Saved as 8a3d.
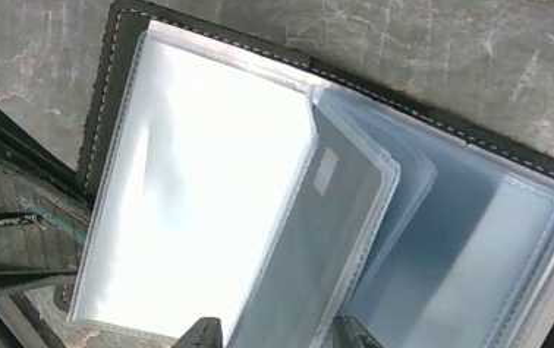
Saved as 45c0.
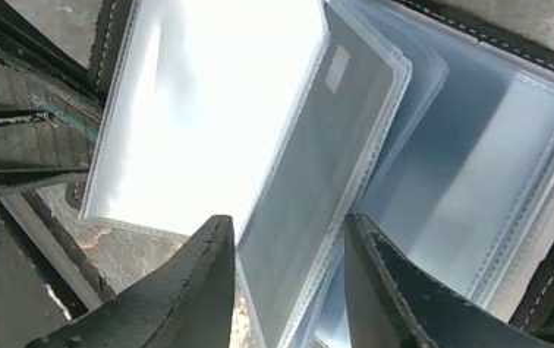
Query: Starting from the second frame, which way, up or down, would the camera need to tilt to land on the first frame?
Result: Up
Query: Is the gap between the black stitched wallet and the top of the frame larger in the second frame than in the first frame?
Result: No
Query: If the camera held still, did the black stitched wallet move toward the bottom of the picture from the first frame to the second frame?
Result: No
